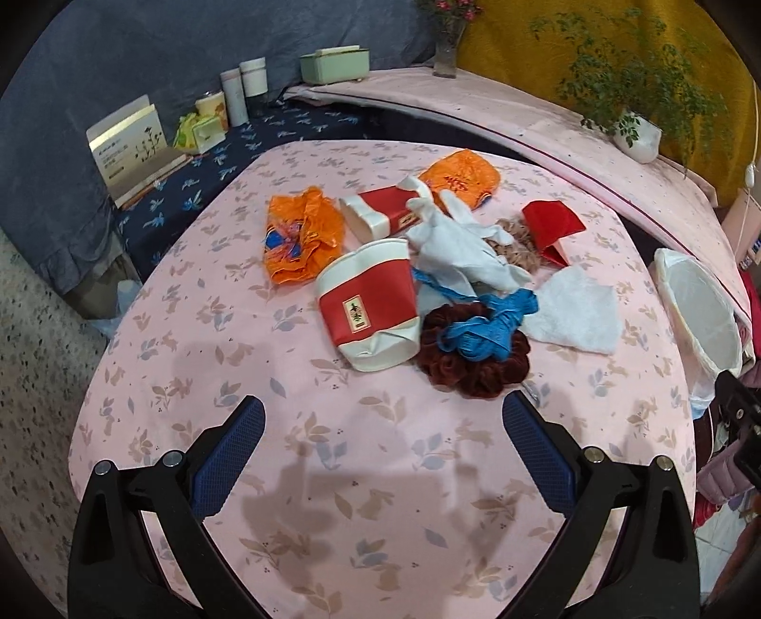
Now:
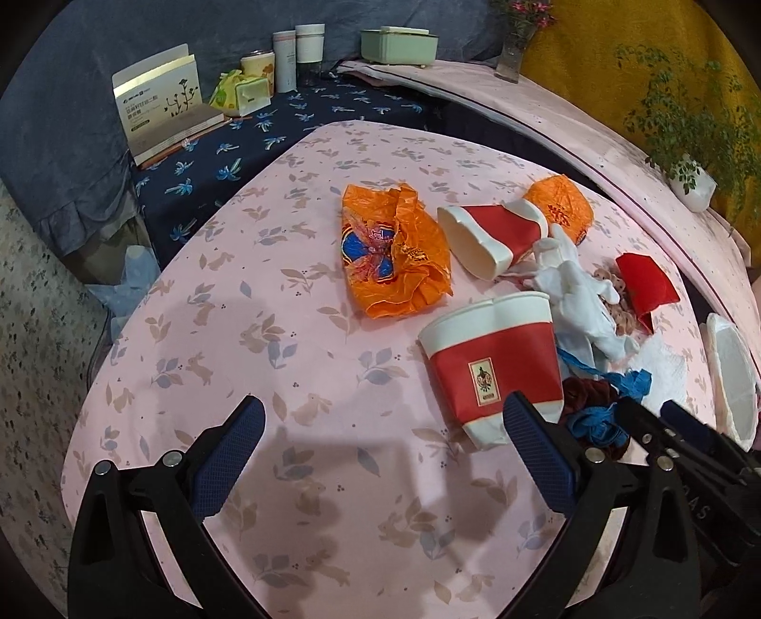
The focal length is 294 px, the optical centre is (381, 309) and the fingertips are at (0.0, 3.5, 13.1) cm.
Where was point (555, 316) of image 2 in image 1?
[420, 257]
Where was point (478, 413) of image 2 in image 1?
[352, 338]
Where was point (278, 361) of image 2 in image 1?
[220, 326]
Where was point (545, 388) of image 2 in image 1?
[404, 310]
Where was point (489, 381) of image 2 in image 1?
[360, 312]
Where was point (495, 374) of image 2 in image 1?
[364, 307]
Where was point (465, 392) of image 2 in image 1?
[341, 324]
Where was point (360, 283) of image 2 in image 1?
[275, 263]
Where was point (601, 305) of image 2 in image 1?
[485, 245]
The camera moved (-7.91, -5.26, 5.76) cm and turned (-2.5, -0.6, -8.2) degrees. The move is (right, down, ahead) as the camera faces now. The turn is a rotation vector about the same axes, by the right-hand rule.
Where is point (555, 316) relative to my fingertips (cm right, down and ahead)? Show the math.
Match in image 1: (420, 257)
Lens distortion: too large to triangulate
Depth by eye ~ 17.9 cm
Right of the camera ~ 12.2 cm
Down from the camera ~ 0.5 cm
From the fingertips = (right, down, depth) - fingertips = (12.2, 0.5, 17.9) - (0.0, 3.5, 13.1) = (12.2, -3.0, 4.8) cm
Would the fingertips close on that exact spot? no
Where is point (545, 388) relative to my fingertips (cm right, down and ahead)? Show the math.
Match in image 1: (404, 310)
Lens distortion: too large to triangulate
Depth by eye ~ 14.9 cm
Right of the camera ~ 9.7 cm
Down from the camera ~ 4.6 cm
From the fingertips = (right, down, depth) - fingertips = (9.7, 4.6, 14.9) - (0.0, 3.5, 13.1) = (9.7, 1.1, 1.8) cm
Would the fingertips close on that exact spot? no
